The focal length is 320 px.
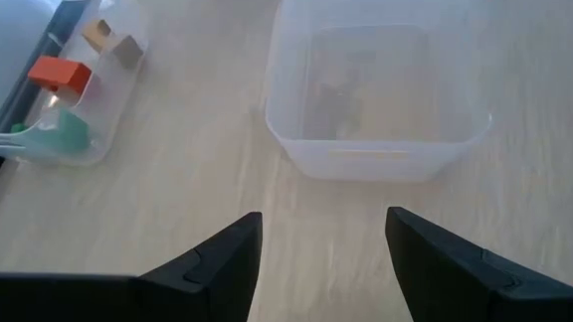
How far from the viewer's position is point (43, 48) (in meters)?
0.388

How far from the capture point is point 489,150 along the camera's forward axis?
264 mm

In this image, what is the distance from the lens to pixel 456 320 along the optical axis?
6.8cm

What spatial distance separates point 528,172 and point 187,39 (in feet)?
1.200

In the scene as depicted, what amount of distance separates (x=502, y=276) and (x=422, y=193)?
0.209m

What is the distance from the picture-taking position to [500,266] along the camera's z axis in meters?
0.065

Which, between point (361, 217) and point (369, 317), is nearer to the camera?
point (369, 317)

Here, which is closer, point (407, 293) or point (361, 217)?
point (407, 293)

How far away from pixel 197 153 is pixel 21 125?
0.583 feet

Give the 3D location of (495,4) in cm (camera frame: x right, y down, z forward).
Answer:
(21.1, -15.8, 32.6)

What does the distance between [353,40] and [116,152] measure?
0.270m

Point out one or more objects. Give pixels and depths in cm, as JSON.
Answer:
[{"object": "tub", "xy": [375, 100], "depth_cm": 30.2}]

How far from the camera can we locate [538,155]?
256mm

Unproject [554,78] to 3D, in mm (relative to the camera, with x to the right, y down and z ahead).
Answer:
(234, -72, 282)

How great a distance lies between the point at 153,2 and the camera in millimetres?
420

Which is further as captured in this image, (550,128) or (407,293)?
(550,128)

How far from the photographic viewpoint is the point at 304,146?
0.211m

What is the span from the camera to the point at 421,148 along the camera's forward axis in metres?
0.195
